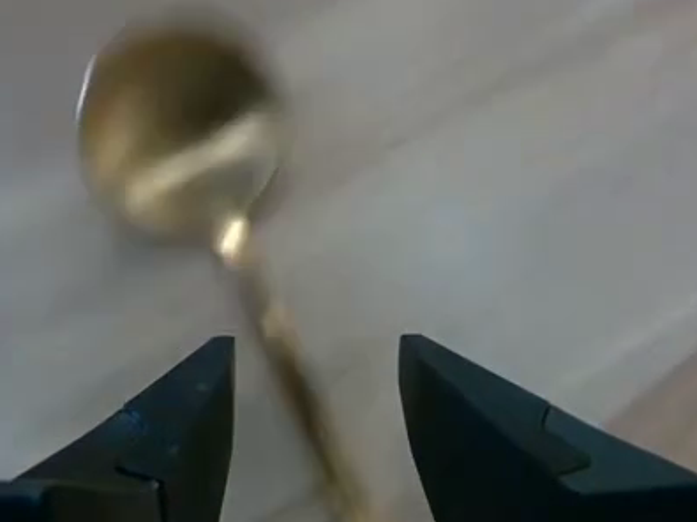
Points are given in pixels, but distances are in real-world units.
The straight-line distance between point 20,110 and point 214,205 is 5 centimeters.
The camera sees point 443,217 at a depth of 13 centimeters.
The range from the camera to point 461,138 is 14 centimeters.
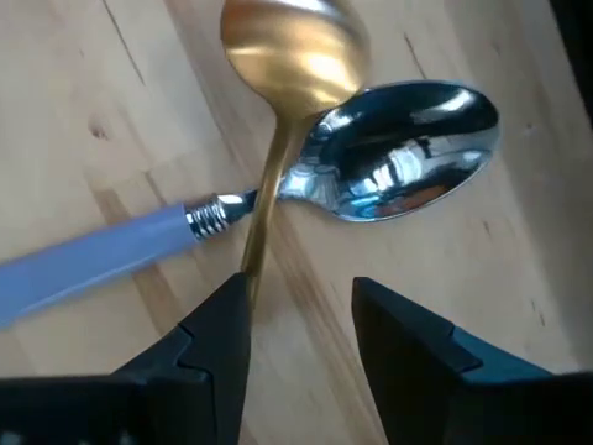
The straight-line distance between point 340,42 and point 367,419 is 11 centimeters.
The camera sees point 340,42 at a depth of 10 centimeters.
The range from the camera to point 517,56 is 11 centimeters.
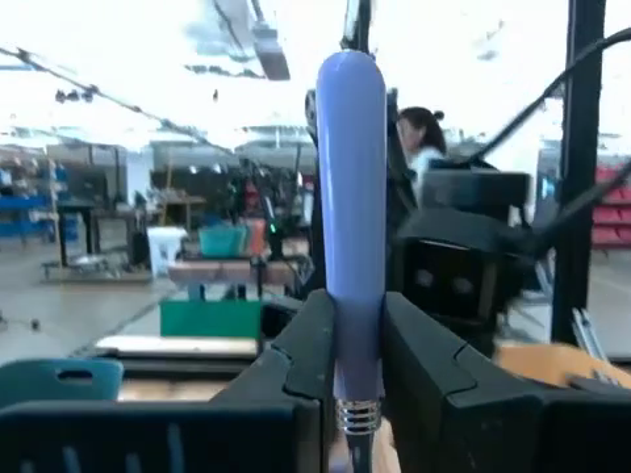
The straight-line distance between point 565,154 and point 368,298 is 61 centimeters.
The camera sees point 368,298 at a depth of 10 centimeters.
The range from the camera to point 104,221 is 539 centimeters.
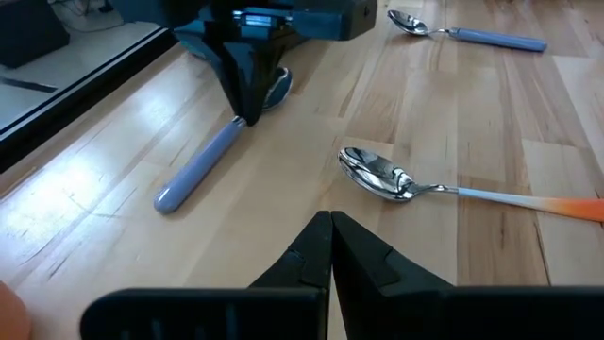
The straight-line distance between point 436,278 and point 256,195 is 15 centimeters.
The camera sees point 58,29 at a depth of 247 centimeters.
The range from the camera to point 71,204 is 20 centimeters.
